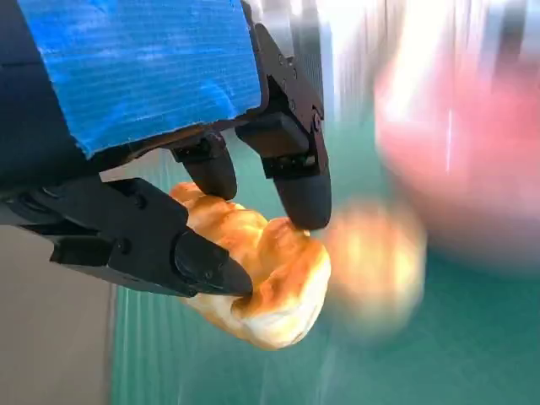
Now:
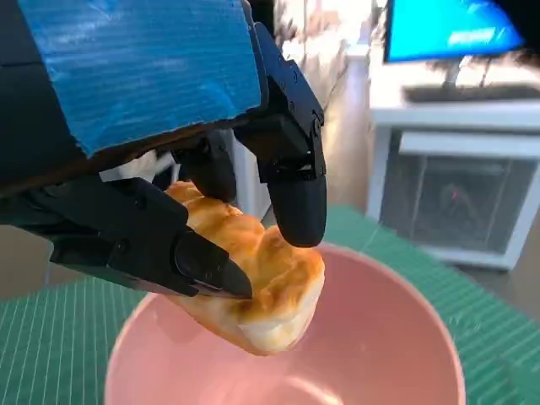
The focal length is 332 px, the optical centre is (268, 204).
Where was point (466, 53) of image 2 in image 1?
out of view
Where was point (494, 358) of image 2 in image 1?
out of view
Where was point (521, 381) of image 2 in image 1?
out of view
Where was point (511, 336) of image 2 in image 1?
out of view
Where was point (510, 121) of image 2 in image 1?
out of view
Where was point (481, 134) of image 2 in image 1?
out of view
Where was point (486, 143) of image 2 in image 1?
out of view
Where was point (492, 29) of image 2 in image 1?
out of view
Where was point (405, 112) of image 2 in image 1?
out of view
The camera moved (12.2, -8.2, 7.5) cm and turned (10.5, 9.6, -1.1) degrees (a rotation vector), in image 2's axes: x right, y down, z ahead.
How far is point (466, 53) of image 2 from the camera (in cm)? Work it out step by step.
In image 1: out of view, so can't triangulate
Depth: about 96.3 cm
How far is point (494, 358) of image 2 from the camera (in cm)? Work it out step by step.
In image 1: out of view, so can't triangulate
Depth: about 28.4 cm
